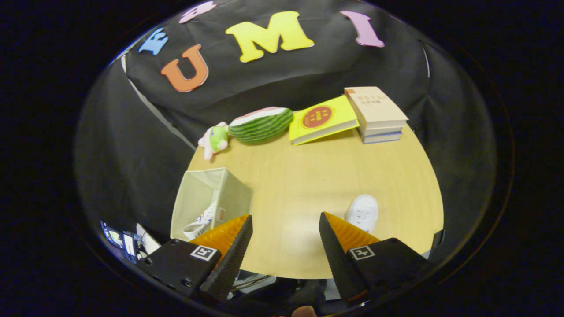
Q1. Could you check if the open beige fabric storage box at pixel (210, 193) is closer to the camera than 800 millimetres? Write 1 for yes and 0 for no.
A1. 1

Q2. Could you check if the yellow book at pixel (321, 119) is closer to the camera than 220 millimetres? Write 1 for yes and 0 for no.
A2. 0

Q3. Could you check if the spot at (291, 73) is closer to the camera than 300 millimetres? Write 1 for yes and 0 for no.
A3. 0

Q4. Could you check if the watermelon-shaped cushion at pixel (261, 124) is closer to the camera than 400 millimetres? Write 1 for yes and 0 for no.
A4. 0

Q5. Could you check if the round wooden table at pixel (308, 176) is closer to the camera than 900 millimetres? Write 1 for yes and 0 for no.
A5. 1

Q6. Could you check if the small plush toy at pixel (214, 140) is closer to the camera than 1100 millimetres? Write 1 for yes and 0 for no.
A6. 1

